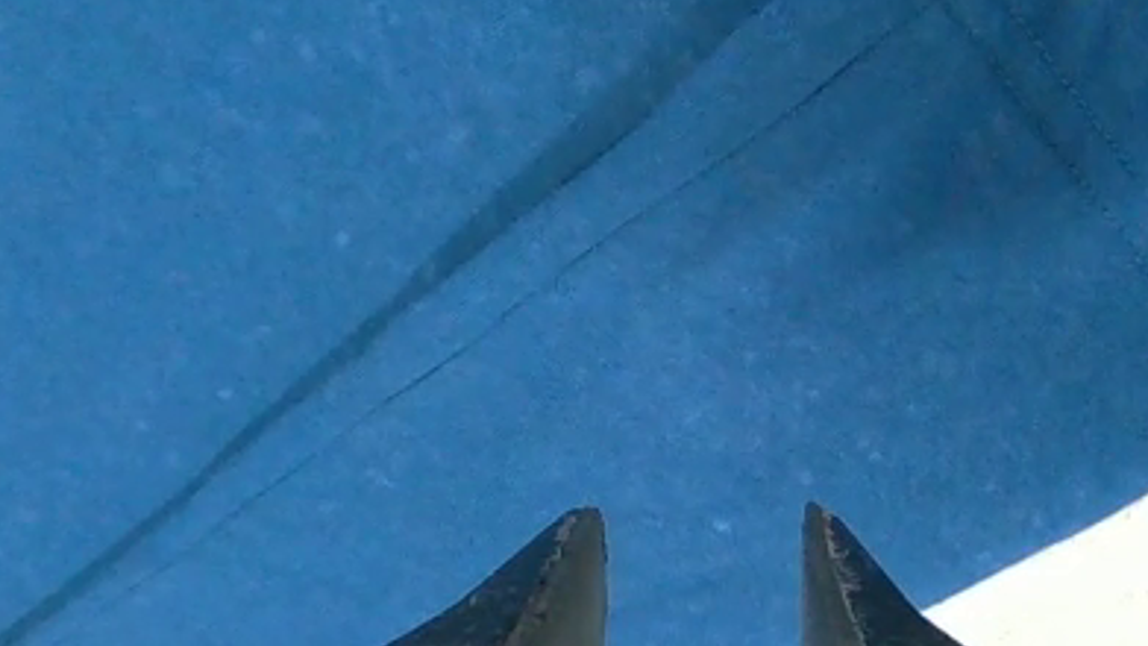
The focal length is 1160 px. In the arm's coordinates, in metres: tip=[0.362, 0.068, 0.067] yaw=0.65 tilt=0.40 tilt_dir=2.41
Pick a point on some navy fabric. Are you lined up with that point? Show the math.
Navy fabric: pixel (406, 133)
Where the gripper would land: (738, 360)
Gap right in the image: about -0.052 m
Gap up in the image: about 0.039 m
Image right, in the arm's axes = (cos(yaw), sin(yaw)) = (cos(0.65), sin(0.65)) = (0.796, 0.605)
Image up, in the arm's axes = (-sin(yaw), cos(yaw)) = (-0.605, 0.796)
Move = gap right * image right + gap up * image up = -0.052 * (0.796, 0.605) + 0.039 * (-0.605, 0.796) = (-0.065, 0.000) m
New position = tip + move = (0.362, 0.068) + (-0.065, 0.000) = (0.297, 0.068) m
Distance to move = sqrt((-0.065)^2 + 0.000^2) = 0.065 m
Lined up (within 0.02 m)? 0.065 >= 0.02, so no
